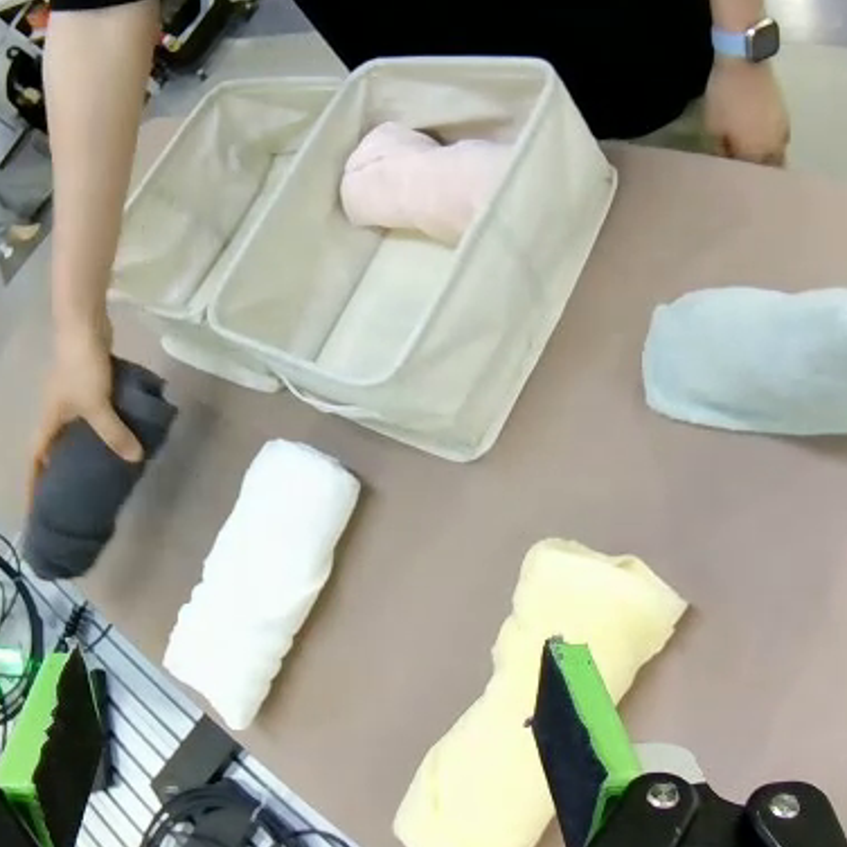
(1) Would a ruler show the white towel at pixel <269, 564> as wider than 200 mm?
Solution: no
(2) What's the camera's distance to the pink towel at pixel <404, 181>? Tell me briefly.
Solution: 665 mm from the camera.
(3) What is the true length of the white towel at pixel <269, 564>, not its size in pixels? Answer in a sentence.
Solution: I'd guess 207 mm.
